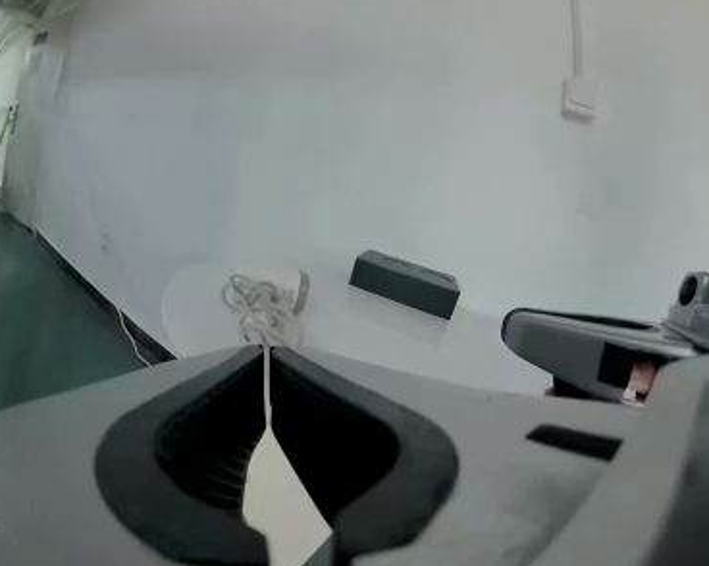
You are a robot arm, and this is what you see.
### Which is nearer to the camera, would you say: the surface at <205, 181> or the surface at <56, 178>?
surface at <205, 181>

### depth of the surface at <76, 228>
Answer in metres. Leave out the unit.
1.238

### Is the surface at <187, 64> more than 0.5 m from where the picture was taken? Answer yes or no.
Yes

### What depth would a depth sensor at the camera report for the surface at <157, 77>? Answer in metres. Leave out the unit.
0.885

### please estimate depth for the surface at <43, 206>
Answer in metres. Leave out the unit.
1.341

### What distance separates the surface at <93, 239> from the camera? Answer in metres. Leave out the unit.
1.200

